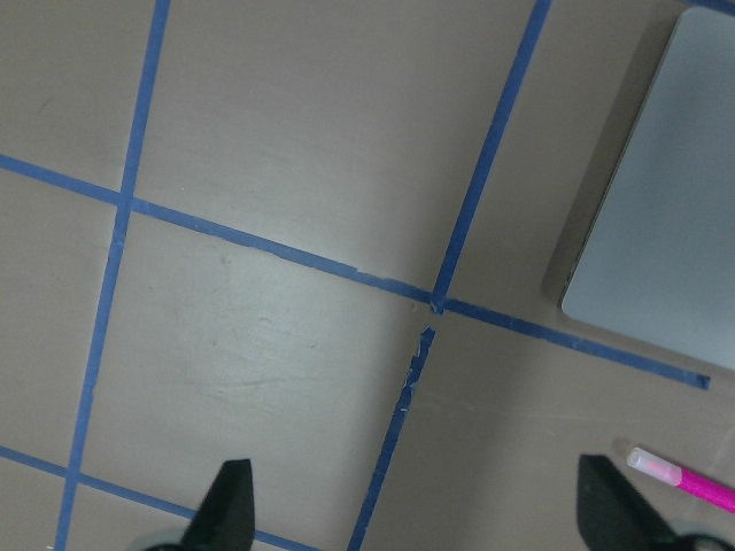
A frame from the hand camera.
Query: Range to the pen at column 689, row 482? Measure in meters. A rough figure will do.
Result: about 0.39 meters
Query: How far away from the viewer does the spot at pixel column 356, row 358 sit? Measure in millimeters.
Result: about 405 millimeters
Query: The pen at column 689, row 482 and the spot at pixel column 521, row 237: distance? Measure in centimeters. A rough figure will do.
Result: about 22 centimeters
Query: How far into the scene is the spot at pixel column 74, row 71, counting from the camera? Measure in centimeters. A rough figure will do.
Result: about 38 centimeters
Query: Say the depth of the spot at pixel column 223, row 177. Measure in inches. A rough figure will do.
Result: about 15 inches
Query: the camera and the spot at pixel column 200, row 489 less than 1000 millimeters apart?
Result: yes
